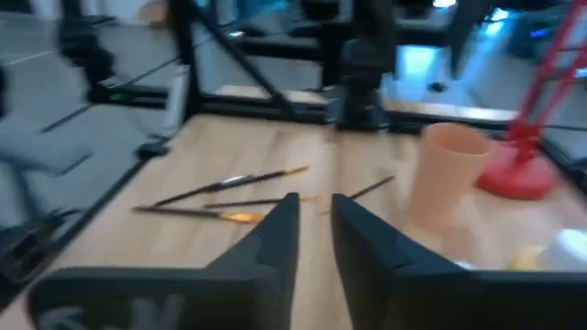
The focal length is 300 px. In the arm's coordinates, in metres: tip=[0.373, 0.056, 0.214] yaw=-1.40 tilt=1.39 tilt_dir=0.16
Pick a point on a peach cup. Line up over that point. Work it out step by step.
Peach cup: at (447, 184)
Spot straight below the gripper: below the picture
Gap right in the picture ≈ 0.181 m
Gap up in the picture ≈ 0.208 m
Picture right, in the arm's axes = (cos(yaw), sin(yaw)) = (cos(-1.40), sin(-1.40)) = (0.170, -0.985)
Picture up, in the arm's axes = (-sin(yaw), cos(yaw)) = (0.985, 0.170)
Move = gap right · picture right + gap up · picture up = 0.181 · (0.170, -0.985) + 0.208 · (0.985, 0.170) = (0.236, -0.143) m
Goal = tip + move = (0.373, 0.056) + (0.236, -0.143) = (0.609, -0.087) m
Length of the move = √(0.236² + (-0.143)²) = 0.276 m
Lined up before the move (within 0.02 m)? 0.276 ≥ 0.02, so no
